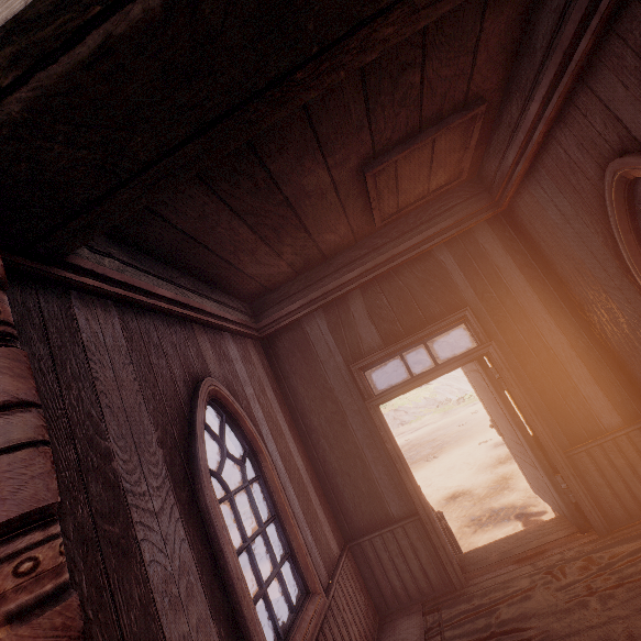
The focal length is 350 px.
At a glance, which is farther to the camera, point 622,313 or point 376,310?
point 376,310

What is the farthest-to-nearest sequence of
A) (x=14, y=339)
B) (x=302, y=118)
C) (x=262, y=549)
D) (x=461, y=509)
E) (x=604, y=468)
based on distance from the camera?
(x=262, y=549) > (x=461, y=509) > (x=604, y=468) > (x=302, y=118) > (x=14, y=339)

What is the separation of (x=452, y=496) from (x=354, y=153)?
9.68 metres

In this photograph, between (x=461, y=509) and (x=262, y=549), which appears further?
(x=262, y=549)

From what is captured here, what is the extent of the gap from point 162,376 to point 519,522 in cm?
736

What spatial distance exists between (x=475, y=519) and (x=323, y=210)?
300 inches

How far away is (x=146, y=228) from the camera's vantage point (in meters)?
2.92

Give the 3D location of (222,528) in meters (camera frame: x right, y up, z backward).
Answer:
(-0.67, -1.42, -2.38)

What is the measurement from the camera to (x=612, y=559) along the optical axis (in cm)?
340

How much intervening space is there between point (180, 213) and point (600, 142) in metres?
3.40

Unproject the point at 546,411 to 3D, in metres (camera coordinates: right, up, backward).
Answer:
(2.66, -1.07, -4.19)

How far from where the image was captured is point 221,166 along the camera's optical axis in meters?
2.69

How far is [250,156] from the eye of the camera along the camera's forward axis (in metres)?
2.73

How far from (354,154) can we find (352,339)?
242 cm

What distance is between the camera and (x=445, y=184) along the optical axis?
4460mm

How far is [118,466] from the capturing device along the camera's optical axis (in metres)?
1.96

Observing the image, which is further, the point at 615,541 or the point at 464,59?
the point at 615,541

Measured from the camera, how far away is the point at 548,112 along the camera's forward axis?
9.88 feet

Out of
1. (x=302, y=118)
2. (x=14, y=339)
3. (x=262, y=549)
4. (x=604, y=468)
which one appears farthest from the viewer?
(x=262, y=549)

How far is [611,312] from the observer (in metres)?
3.72

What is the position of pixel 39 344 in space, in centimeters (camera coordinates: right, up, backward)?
(-153, -13, -187)

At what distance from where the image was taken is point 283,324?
5.06m

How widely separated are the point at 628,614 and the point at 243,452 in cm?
333
